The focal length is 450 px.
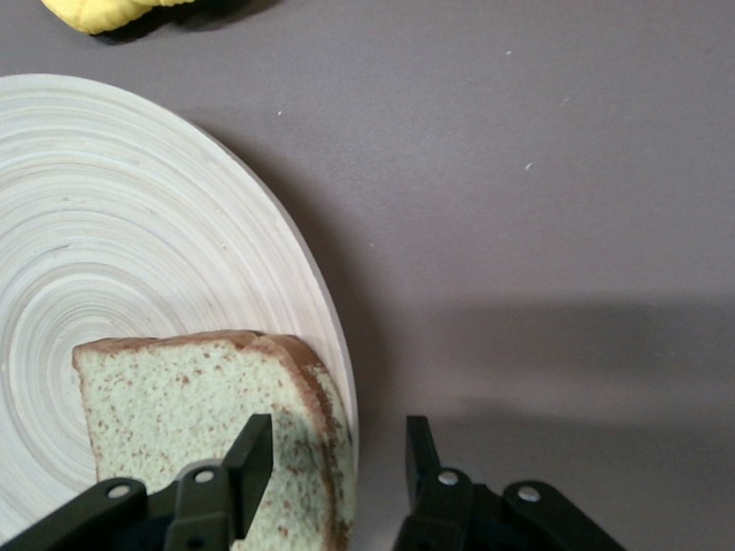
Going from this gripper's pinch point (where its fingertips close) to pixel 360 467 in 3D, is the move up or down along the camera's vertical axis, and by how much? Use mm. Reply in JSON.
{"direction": "down", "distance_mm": 32}

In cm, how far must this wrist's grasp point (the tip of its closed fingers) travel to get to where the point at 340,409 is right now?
1.1

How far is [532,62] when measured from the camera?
0.596ft

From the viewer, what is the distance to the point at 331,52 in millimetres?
201

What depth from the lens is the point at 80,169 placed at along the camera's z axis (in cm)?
20.8

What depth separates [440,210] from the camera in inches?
7.69

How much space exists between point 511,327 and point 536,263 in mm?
30

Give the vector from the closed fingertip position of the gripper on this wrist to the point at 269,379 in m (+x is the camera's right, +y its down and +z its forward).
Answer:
(-0.027, -0.022, 0.000)

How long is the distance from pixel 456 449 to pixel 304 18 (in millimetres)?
209

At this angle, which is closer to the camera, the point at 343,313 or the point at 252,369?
the point at 252,369

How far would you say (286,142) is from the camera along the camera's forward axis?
0.210 metres

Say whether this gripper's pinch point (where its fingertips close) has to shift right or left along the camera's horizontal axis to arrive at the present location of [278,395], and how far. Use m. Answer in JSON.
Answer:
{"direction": "left", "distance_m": 0.023}

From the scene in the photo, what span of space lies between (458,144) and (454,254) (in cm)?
4.8

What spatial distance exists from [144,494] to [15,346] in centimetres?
19.9

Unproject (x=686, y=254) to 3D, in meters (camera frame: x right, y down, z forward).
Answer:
(0.125, -0.009, 0.174)

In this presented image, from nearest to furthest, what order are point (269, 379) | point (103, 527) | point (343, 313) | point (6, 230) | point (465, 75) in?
point (103, 527) → point (269, 379) → point (465, 75) → point (343, 313) → point (6, 230)

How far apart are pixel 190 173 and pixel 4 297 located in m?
0.149

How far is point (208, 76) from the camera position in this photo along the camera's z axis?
217 millimetres

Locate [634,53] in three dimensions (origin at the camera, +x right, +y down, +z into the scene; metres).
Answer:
(0.104, -0.088, 0.173)

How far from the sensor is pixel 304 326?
0.585 ft

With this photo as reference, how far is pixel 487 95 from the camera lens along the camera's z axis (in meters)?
0.187

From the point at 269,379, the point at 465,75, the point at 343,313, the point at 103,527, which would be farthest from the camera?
the point at 343,313

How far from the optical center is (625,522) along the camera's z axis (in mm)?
187

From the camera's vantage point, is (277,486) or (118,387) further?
(118,387)

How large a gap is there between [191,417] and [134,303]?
0.076 meters

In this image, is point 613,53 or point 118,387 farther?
point 118,387

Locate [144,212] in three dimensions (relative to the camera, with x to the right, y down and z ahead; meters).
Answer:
(-0.106, -0.030, 0.206)
